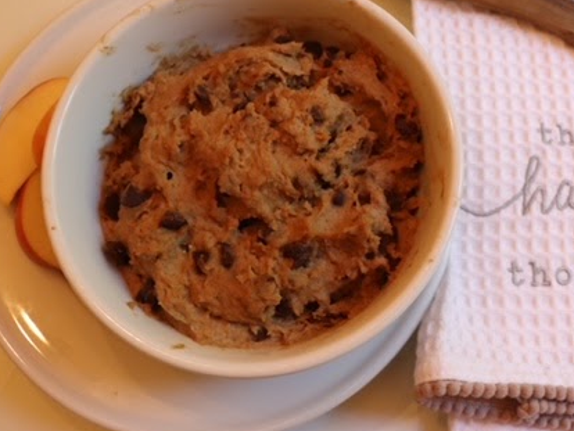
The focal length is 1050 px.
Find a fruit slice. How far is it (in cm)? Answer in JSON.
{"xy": [20, 139], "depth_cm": 40.7}
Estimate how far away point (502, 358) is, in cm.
39.6
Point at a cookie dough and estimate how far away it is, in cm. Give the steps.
Position in the image: (261, 187)
Opposite edges: (119, 270), (416, 104)
Size in the image = √((416 - 119)² + (270 - 104)²) = 340 px
True size ≈ 12.9 cm
Distance from the camera = focal length × true size / size in the image = 1050 × 12.9 / 340 = 39.8 cm
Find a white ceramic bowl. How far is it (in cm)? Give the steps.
Position in the image: (222, 31)
Opposite edges: (47, 222), (434, 76)
Size in the image = √((434 - 47)² + (222 - 76)²) = 414 px
True size ≈ 15.5 cm
Distance from the camera = focal length × true size / size in the image = 1050 × 15.5 / 414 = 39.3 cm
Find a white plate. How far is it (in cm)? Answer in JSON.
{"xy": [75, 331], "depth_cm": 40.0}
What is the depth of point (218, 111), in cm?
40.4
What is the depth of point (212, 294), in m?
0.389
